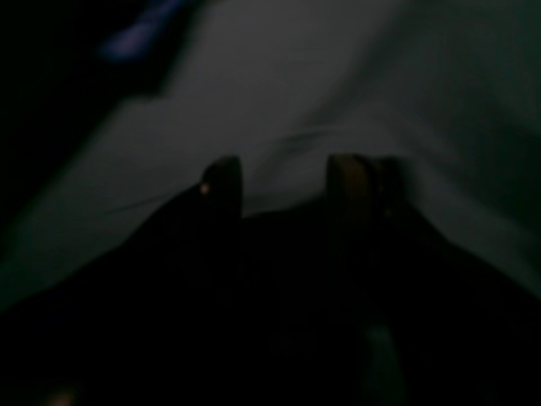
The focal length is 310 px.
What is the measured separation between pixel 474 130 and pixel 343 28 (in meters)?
0.165

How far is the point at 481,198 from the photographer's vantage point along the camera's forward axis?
25.4 centimetres

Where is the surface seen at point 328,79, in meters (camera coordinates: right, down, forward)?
(0.059, -0.123, 0.302)

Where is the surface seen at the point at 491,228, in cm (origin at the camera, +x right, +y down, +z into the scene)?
(19.0, 2.2, 24.8)

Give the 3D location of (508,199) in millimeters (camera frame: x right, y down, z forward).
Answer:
(207, -3, 250)

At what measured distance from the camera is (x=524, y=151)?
0.835ft

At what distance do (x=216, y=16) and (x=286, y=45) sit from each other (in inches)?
3.68

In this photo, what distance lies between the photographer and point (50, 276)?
326 mm

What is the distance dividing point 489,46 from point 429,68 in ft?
0.204

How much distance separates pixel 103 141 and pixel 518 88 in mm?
419

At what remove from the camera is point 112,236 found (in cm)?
31.9

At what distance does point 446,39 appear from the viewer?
0.288 meters

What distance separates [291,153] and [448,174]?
0.144 meters

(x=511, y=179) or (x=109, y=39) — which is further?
(x=109, y=39)

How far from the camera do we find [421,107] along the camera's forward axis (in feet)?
0.913

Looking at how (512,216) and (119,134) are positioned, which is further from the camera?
(119,134)

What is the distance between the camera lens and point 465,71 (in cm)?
27.8

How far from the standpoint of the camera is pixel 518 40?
0.903 ft

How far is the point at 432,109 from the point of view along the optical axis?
27.6 centimetres

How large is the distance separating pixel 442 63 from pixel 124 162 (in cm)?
33.5

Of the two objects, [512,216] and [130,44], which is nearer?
[512,216]
